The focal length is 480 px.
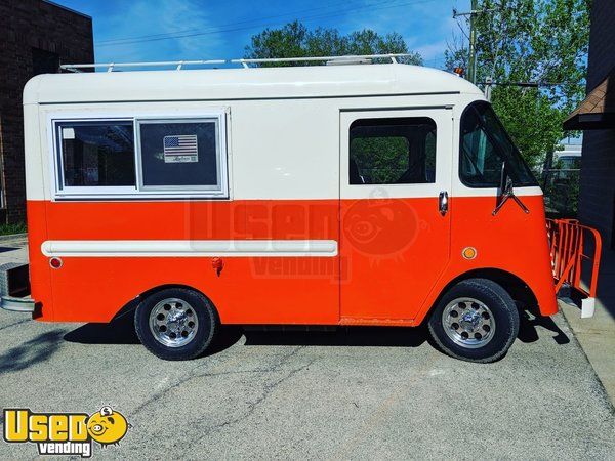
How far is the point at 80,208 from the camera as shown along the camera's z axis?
175 inches

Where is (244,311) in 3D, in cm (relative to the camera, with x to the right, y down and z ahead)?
(-60, 78, 456)

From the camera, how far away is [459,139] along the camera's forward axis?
423 centimetres

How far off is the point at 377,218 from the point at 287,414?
1840mm

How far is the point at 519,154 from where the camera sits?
441 centimetres

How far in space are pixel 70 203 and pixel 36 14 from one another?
12.2 m

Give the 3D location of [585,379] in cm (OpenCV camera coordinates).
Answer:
(245, 131, 421)

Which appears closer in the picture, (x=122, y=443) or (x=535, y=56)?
(x=122, y=443)

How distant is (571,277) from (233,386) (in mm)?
3565

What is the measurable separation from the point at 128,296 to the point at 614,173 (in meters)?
10.2

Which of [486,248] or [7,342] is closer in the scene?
[486,248]

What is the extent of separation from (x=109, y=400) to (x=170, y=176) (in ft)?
6.50

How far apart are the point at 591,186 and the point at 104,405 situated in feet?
41.2

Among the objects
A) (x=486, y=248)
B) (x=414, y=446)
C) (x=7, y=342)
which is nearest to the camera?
(x=414, y=446)

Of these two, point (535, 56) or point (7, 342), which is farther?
point (535, 56)

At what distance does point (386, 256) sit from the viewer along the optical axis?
439cm

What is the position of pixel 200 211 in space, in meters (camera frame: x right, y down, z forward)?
(-0.99, -0.17, 4.41)

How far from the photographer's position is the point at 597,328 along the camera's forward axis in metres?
5.49

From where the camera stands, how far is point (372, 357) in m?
4.73

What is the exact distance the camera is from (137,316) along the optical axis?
4.62 metres

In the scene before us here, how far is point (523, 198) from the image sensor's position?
166 inches

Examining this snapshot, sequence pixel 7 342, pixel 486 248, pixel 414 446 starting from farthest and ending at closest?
pixel 7 342 > pixel 486 248 > pixel 414 446

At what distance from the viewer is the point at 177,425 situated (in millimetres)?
3535
